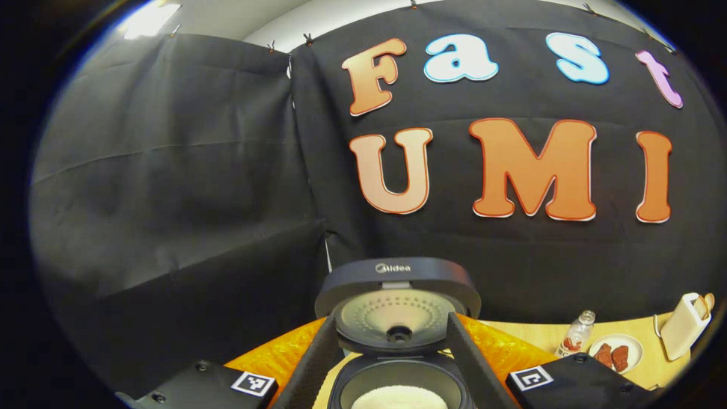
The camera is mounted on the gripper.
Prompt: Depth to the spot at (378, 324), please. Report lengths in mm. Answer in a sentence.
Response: From where the picture was taken, the spot at (378, 324) is about 320 mm away.

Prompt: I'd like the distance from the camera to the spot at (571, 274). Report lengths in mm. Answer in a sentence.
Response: The scene depth at the spot at (571, 274) is 450 mm.

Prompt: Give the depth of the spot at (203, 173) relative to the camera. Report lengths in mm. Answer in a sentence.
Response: The camera is separated from the spot at (203, 173) by 637 mm.

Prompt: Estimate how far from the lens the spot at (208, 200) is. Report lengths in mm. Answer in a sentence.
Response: From where the picture was taken, the spot at (208, 200) is about 637 mm away.

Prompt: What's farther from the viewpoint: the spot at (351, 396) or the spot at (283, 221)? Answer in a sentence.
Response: Seen from the camera, of the spot at (351, 396) and the spot at (283, 221) the further one is the spot at (283, 221).

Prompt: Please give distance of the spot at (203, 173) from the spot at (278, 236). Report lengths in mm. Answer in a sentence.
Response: In the real scene, the spot at (203, 173) and the spot at (278, 236) are separated by 382 mm, point to point.

